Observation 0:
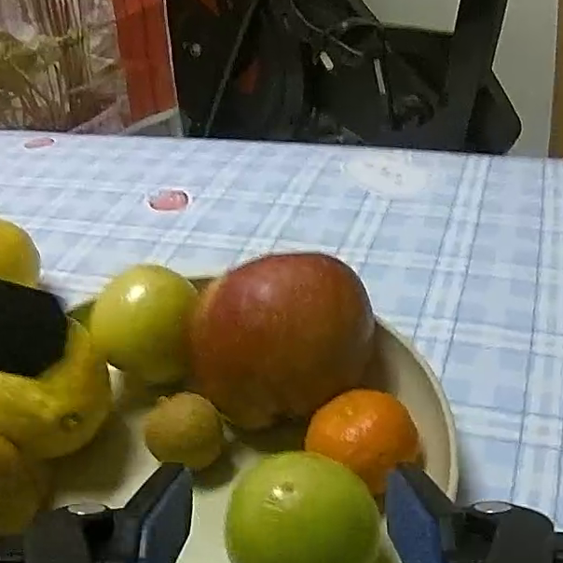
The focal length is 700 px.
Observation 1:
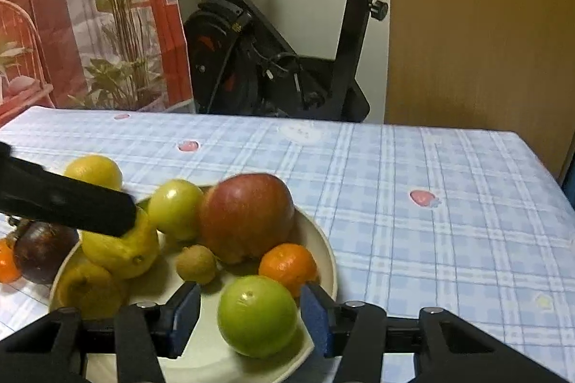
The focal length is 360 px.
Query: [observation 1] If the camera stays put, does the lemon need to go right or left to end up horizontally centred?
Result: right
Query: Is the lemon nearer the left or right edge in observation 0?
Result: left
